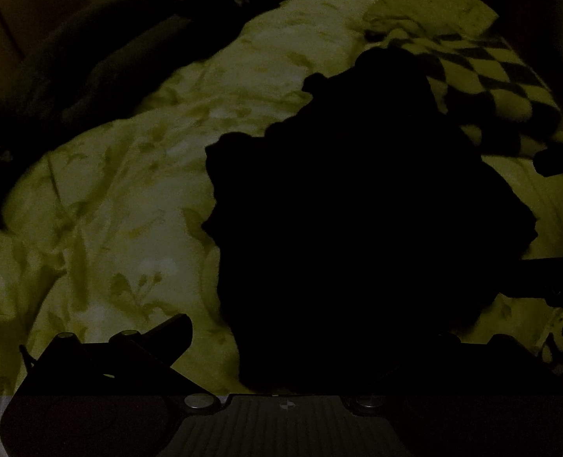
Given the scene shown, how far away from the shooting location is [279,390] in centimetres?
19.1

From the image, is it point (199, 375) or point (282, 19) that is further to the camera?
point (282, 19)

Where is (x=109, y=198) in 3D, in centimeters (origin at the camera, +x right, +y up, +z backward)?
(-23.5, 4.4, -34.5)

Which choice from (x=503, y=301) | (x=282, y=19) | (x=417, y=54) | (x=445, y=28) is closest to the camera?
(x=503, y=301)

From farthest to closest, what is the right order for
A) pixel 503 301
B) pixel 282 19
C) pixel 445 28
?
1. pixel 282 19
2. pixel 445 28
3. pixel 503 301

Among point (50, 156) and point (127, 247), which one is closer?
point (127, 247)

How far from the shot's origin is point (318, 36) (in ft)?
1.384

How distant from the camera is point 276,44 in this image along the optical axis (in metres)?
0.425

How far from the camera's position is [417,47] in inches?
10.08

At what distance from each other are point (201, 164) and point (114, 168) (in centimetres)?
17.9

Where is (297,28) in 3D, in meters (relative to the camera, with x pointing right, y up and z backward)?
(0.029, 0.364, -0.434)

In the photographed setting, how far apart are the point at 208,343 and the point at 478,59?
42.6cm

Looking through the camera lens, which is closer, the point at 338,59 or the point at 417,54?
the point at 417,54

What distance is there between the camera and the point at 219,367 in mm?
207

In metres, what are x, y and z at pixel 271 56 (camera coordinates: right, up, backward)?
(-0.016, 0.284, -0.416)

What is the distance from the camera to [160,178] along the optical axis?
303 mm

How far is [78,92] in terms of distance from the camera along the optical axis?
1.176 ft

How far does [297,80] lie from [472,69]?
9.57 inches

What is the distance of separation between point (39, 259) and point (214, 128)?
0.291 meters

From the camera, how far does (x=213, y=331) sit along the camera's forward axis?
22.1 cm

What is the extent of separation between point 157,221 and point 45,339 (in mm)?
202

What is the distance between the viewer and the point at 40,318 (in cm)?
24.8

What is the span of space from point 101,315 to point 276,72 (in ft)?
1.322
